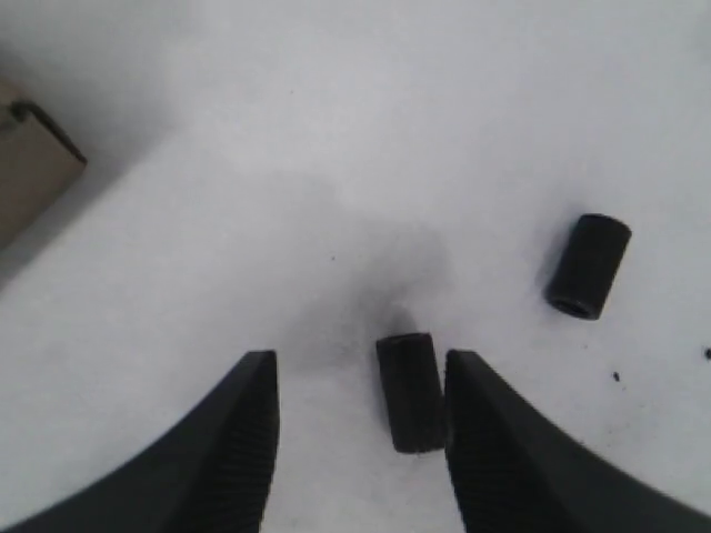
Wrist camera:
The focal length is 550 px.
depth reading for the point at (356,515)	16.7 centimetres
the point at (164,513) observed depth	6.2 centimetres
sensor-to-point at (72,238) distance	15.6 centimetres
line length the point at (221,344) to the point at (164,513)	10.2 centimetres
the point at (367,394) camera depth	17.3 centimetres
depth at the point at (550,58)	20.9 centimetres
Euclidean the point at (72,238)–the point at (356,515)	11.6 centimetres
